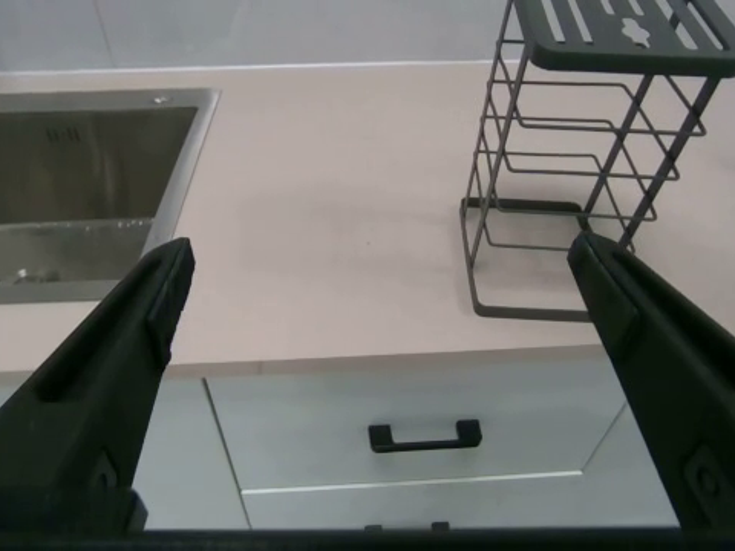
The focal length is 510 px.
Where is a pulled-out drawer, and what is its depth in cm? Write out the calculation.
Location: (311, 426)
Edge pixels: (223, 435), (616, 413)
Size in the image = √((616 - 223)² + (435 - 413)²) = 394 px
Physical size ≈ 37.1 cm
Distance = focal length · physical size / size in the image = 510 · 37.1 / 394 = 48.0 cm
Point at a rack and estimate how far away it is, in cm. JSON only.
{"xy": [651, 43], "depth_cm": 28.2}
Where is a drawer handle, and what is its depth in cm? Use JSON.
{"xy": [467, 427], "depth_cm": 47.4}
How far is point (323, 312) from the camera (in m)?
0.414
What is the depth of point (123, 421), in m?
0.088
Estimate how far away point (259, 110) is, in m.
0.701
